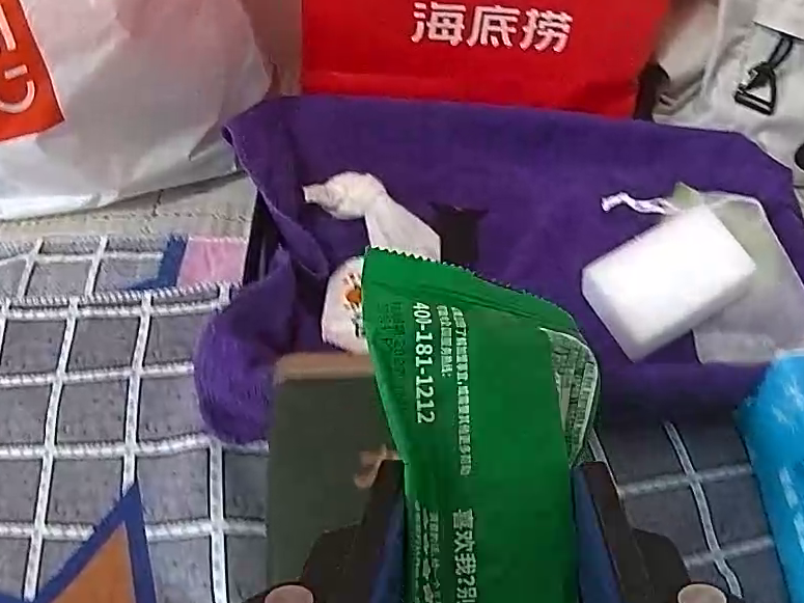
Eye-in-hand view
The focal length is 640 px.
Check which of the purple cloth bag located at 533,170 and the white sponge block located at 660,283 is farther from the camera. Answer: the purple cloth bag
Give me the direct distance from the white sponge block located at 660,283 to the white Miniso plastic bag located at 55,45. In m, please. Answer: 0.310 metres
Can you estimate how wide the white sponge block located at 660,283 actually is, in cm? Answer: 5.4 centimetres
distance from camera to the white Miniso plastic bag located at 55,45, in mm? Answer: 218 millimetres
